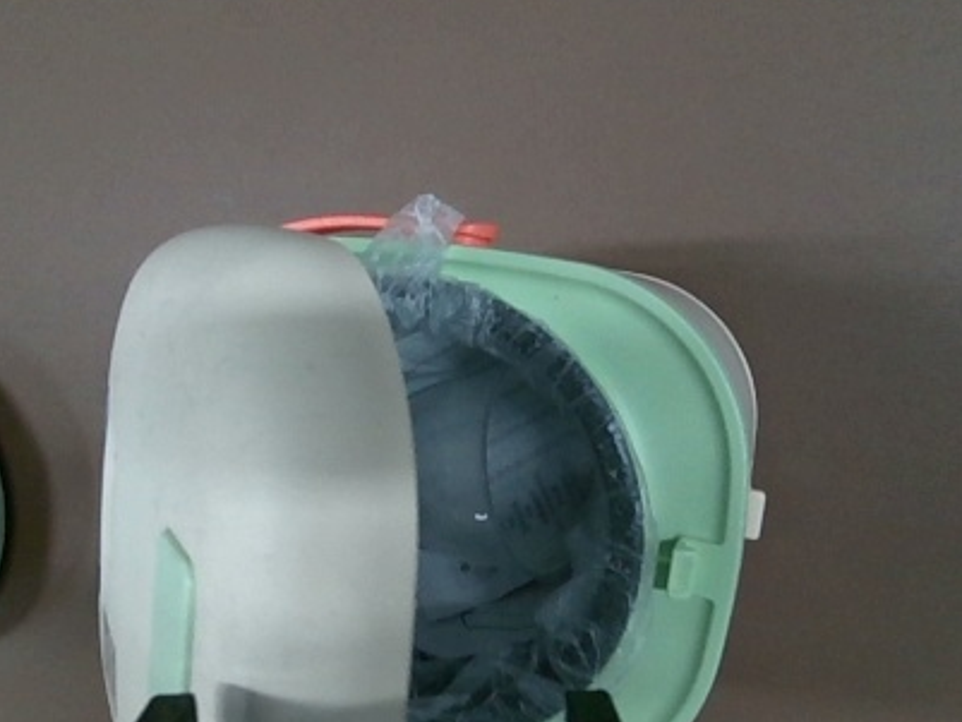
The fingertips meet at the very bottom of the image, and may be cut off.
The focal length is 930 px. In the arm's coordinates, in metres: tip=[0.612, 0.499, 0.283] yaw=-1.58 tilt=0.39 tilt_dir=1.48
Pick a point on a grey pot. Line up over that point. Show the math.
Grey pot: at (521, 533)
Spot straight below the gripper: (389, 705)
Gap right in the picture ~ -0.007 m (as if seen from straight overhead; perspective puts the point's pixel right of the landing spot)
Gap up in the picture ~ 0.006 m
Picture right, in the arm's axes = (cos(yaw), sin(yaw)) = (cos(-1.58), sin(-1.58)) = (-0.009, -1.000)
Picture up, in the arm's axes = (-sin(yaw), cos(yaw)) = (1.000, -0.009)
Move = gap right * picture right + gap up * picture up = -0.007 * (-0.009, -1.000) + 0.006 * (1.000, -0.009) = (0.006, 0.007) m
Target = tip + move = (0.612, 0.499) + (0.006, 0.007) = (0.618, 0.506) m
Length of the move = sqrt(0.006**2 + 0.007**2) = 0.009 m
Lined up before the move (within 0.02 m)? 0.009 < 0.02, so yes
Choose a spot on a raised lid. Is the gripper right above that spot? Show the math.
Raised lid: at (257, 579)
Spot straight below the gripper: (389, 705)
Gap right in the picture ~ -0.015 m
Gap up in the picture ~ 0.025 m
Picture right, in the arm's axes = (cos(yaw), sin(yaw)) = (cos(-1.58), sin(-1.58)) = (-0.009, -1.000)
Picture up, in the arm's axes = (-sin(yaw), cos(yaw)) = (1.000, -0.009)
Move = gap right * picture right + gap up * picture up = -0.015 * (-0.009, -1.000) + 0.025 * (1.000, -0.009) = (0.025, 0.015) m
Target = tip + move = (0.612, 0.499) + (0.025, 0.015) = (0.637, 0.514) m
Length of the move = sqrt(0.025**2 + 0.015**2) = 0.029 m
Lined up (within 0.02 m)? 0.029 >= 0.02, so no
